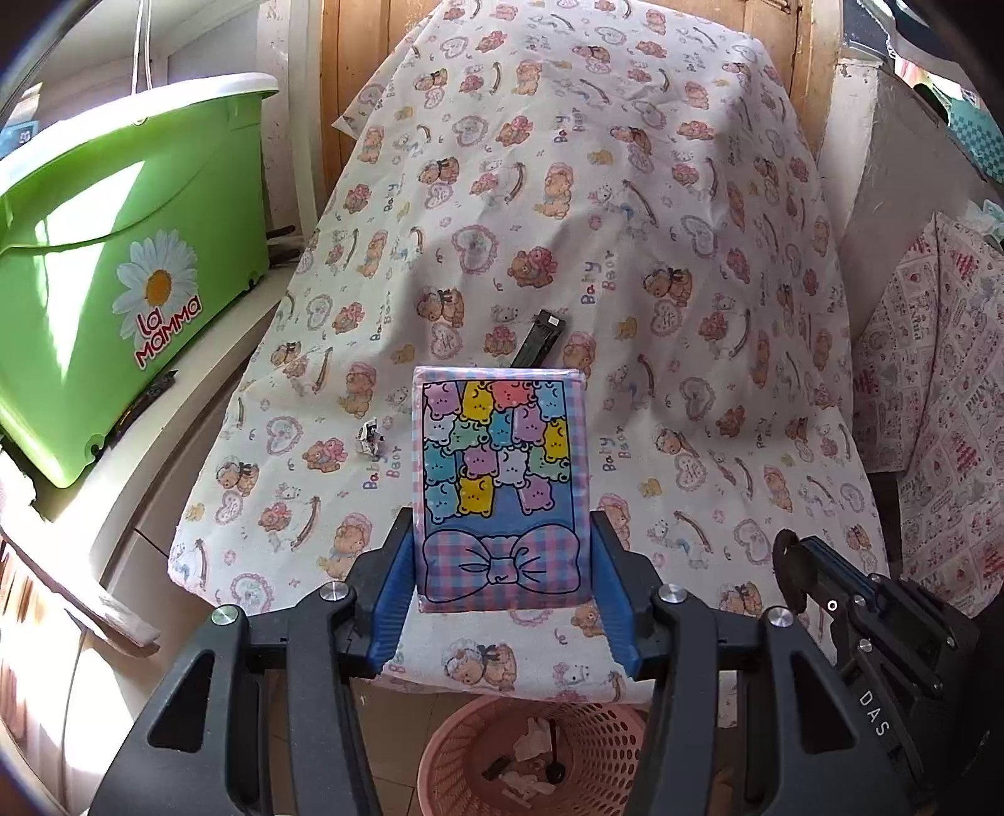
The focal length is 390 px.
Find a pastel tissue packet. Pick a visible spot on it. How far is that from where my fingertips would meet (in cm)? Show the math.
Where the fingertips would meet: at (499, 519), depth: about 13.1 cm
Pastel tissue packet: at (498, 476), depth: about 10.9 cm
Forward = object depth - fingertip depth = 10.9 - 13.1 = -2.2 cm
Right of the fingertips: about 0.0 cm
Down from the fingertips: about -1.8 cm
Straight-line distance = sqrt(forward^2 + right^2 + down^2) = sqrt((-2.2)^2 + 0.0^2 + (-1.8)^2) = 2.8 cm
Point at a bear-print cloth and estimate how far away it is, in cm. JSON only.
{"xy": [627, 250], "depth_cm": 23.7}
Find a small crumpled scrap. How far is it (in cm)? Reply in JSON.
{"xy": [371, 435], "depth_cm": 27.2}
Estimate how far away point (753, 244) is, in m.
0.253
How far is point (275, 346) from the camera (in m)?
0.318
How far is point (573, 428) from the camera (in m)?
0.115
